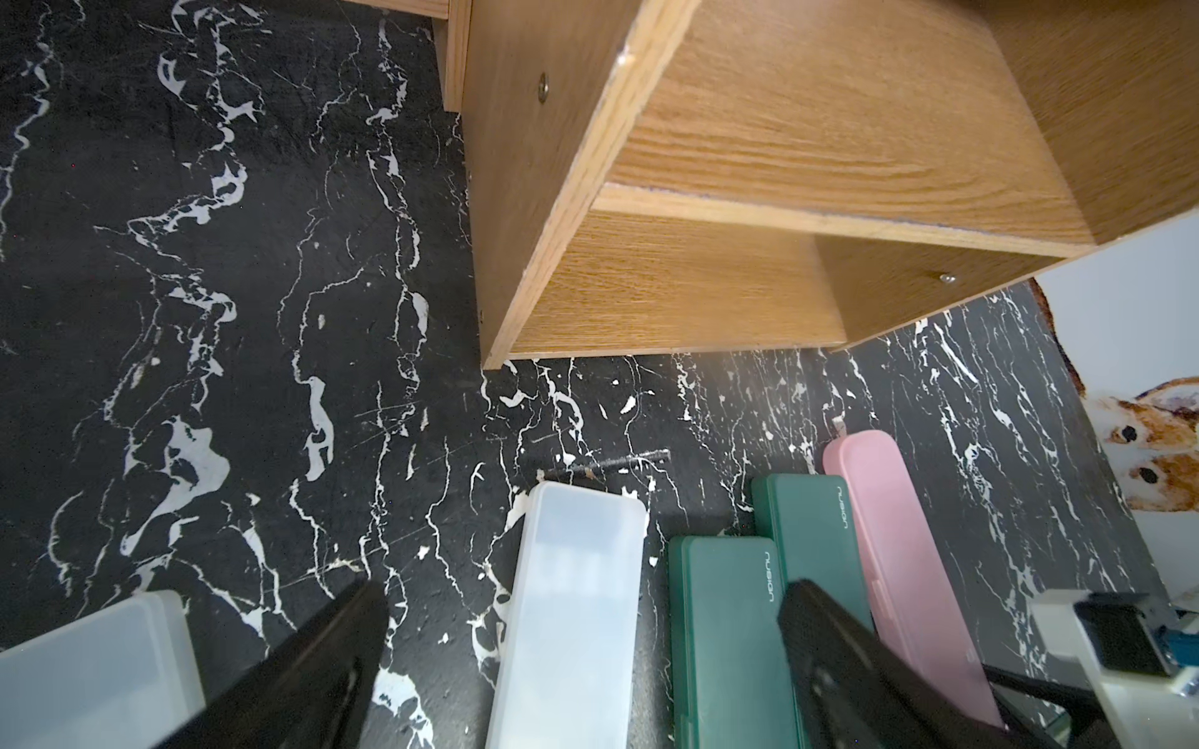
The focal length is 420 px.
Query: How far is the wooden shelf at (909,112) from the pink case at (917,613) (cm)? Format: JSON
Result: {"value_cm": 31.3}
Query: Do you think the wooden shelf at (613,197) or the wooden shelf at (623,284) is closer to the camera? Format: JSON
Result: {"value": "wooden shelf at (613,197)"}
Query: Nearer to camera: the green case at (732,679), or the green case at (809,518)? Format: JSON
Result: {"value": "green case at (732,679)"}
